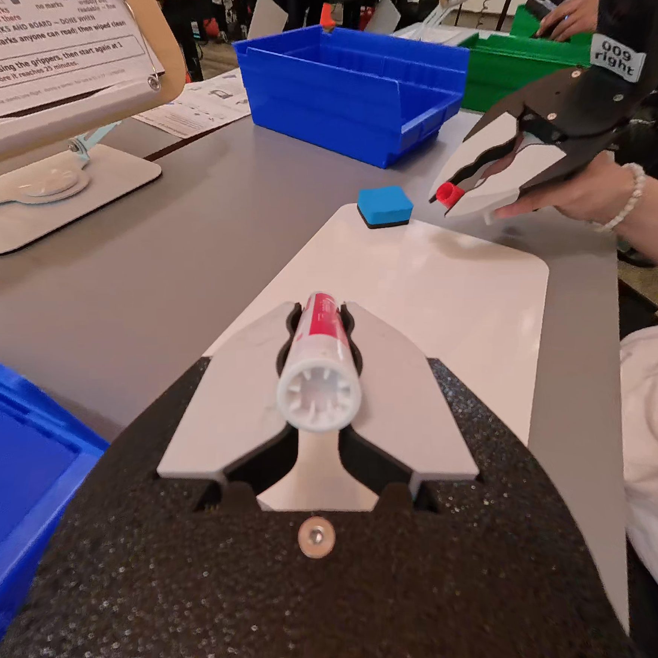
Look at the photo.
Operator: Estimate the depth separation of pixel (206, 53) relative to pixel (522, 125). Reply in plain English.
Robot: My estimate is 3490 mm.
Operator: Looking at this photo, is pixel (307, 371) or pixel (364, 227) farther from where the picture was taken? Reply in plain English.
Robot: My answer is pixel (364, 227).
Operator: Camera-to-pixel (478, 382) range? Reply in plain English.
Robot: Looks like 228 mm.
